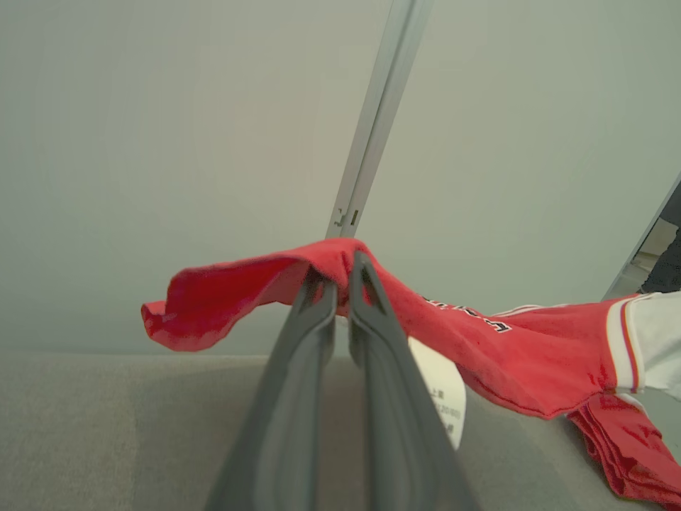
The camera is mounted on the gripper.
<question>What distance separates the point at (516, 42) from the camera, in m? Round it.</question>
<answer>about 0.64 metres</answer>
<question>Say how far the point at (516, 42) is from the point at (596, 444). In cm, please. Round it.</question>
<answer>about 67 centimetres</answer>
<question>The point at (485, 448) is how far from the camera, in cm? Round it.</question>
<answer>about 41 centimetres</answer>
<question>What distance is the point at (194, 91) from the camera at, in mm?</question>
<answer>about 499 millimetres</answer>
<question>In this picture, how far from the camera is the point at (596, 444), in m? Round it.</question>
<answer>about 0.43 metres</answer>
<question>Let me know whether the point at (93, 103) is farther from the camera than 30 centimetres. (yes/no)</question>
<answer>yes</answer>
